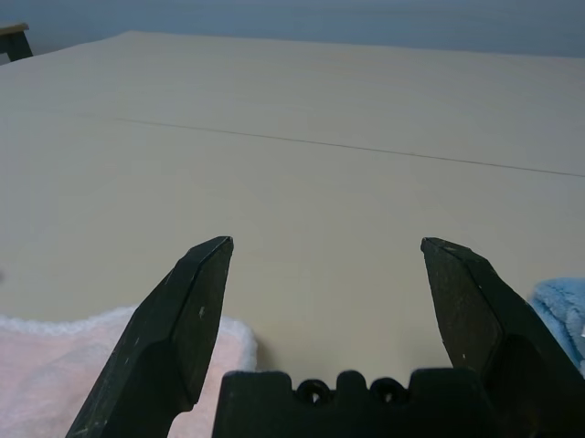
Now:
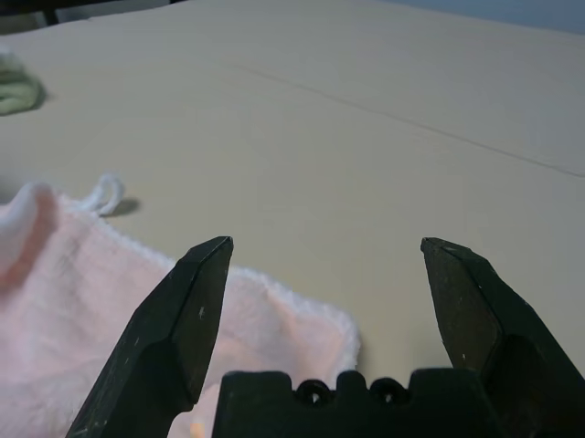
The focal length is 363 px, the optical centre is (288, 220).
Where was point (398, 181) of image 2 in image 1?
[273, 193]
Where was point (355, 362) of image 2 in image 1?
[257, 364]
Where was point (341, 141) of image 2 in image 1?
[214, 169]
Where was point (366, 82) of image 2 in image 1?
[230, 112]
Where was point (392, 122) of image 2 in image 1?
[259, 143]
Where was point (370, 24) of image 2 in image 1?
[226, 60]
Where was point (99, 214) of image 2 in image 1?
out of view
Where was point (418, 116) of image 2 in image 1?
[281, 134]
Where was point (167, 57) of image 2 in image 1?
[14, 118]
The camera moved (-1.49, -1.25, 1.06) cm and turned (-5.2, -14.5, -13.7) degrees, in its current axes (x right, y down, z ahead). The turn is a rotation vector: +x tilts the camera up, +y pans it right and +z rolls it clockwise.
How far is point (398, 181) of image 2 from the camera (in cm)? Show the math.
Same point in image 1: (273, 193)
Lens distortion: small
Without the rotation = (273, 193) rotated by (5.2, 14.5, 13.7) degrees = (377, 167)
Disparity in x = 377 - 398 = -21 px
Pixels from centre = 377 - 288 = 89 px
Depth = (focal length · move right - pixels from centre · move ahead) / disparity = (363 · (-1.49) - 89 · 1.06) / (-21) = (-540.87 - 94.34) / (-21) = -635.21 / (-21) = 30.2 cm
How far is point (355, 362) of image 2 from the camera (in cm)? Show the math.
Same point in image 1: (257, 364)
Lens distortion: small
Without the rotation = (257, 364) rotated by (5.2, 14.5, 13.7) degrees = (320, 327)
Disparity in x = 320 - 355 = -35 px
Pixels from centre = 320 - 288 = 32 px
Depth = (focal length · move right - pixels from centre · move ahead) / disparity = (363 · (-1.49) - 32 · 1.06) / (-35) = (-540.87 - 33.92) / (-35) = -574.79 / (-35) = 16.4 cm
